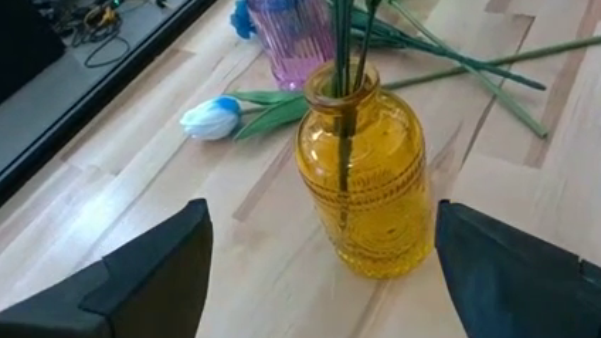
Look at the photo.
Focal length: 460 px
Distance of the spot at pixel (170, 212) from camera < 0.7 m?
yes

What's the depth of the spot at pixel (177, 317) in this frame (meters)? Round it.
0.08

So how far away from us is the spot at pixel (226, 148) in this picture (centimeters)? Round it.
38

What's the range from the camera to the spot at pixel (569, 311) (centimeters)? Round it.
7

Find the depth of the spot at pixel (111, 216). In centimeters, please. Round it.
37

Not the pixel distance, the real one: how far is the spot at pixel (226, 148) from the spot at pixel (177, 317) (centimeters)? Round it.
31

